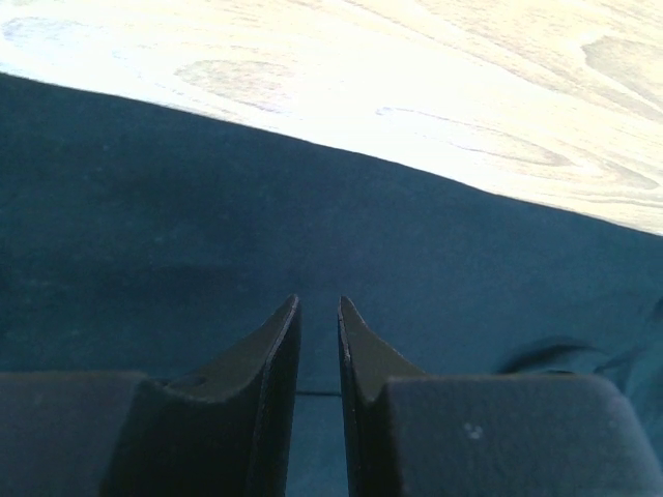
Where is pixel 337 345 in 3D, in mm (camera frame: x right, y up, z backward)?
(2, -50, -219)

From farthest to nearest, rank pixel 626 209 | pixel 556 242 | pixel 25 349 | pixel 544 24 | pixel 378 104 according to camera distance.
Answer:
pixel 626 209 > pixel 556 242 > pixel 544 24 > pixel 378 104 > pixel 25 349

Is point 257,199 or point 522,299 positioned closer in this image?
point 257,199

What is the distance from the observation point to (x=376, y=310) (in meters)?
0.225

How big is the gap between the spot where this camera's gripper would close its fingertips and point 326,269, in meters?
0.060

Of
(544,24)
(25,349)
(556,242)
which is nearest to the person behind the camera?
(25,349)

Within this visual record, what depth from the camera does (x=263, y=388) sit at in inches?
2.89

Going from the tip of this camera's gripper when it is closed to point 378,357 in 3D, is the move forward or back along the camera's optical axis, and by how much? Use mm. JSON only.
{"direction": "back", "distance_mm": 61}

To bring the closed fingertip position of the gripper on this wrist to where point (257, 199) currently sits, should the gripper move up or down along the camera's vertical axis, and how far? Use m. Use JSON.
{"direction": "up", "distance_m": 0.044}

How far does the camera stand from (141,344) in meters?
0.179

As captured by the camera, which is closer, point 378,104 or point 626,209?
point 378,104

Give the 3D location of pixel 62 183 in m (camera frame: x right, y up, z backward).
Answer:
(-0.106, 0.027, -0.156)

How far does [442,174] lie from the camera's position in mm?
230

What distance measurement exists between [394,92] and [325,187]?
0.062 meters

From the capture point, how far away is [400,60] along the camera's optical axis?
0.676 feet

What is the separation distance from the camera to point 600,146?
28.0 centimetres

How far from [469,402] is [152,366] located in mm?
181

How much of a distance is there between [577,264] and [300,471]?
0.232 m

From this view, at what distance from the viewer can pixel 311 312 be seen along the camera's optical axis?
0.210 metres

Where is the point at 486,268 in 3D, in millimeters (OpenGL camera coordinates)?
(95, -9, -253)

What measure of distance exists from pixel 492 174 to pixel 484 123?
0.031 m

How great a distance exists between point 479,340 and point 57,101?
0.834 ft

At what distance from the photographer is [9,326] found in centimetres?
15.8

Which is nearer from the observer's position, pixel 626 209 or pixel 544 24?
pixel 544 24

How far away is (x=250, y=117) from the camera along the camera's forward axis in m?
0.181

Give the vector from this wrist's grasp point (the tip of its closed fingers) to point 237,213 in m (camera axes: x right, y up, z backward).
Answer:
(-0.038, 0.037, -0.036)

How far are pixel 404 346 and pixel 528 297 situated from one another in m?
0.100
